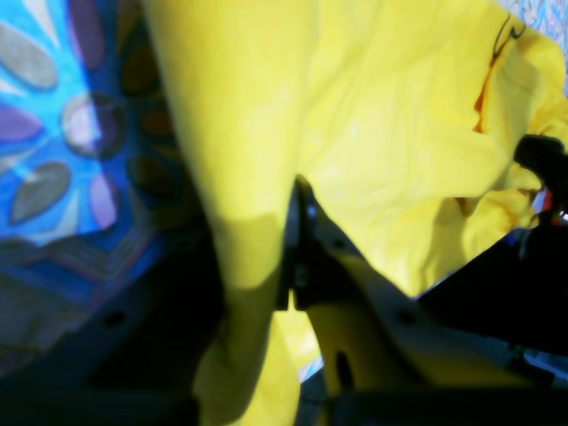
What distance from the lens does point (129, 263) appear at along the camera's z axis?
10.5 centimetres

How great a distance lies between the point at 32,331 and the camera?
0.293ft

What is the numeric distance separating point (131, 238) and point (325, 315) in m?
0.067

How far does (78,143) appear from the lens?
0.291ft

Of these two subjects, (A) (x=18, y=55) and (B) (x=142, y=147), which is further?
(B) (x=142, y=147)

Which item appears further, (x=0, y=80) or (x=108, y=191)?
(x=108, y=191)

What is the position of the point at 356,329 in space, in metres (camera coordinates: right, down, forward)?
(0.016, 0.026, 0.072)

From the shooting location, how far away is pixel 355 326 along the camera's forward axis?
0.239 feet

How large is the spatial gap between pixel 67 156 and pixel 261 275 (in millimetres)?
64

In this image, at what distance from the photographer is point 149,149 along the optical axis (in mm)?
103

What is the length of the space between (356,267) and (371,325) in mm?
18

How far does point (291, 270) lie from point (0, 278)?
0.265 feet

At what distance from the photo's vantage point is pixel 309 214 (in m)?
0.099

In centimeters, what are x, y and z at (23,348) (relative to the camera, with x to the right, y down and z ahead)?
(-7.5, 3.9, 8.9)

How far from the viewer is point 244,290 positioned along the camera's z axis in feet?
0.292

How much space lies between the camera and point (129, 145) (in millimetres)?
98

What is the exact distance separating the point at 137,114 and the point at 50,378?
0.077 meters

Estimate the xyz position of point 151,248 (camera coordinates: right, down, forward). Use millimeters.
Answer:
(-46, 12, 109)

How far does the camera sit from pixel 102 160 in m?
0.094
